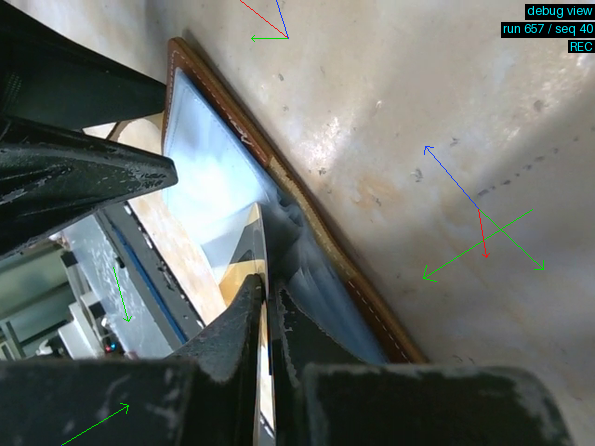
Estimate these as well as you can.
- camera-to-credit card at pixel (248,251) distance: 161 mm
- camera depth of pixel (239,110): 131 mm
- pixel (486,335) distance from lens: 95 mm
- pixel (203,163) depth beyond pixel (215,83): 27 mm
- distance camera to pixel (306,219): 125 mm
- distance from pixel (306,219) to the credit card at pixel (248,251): 43 mm
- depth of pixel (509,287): 85 mm
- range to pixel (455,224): 89 mm
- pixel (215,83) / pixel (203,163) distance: 37 mm
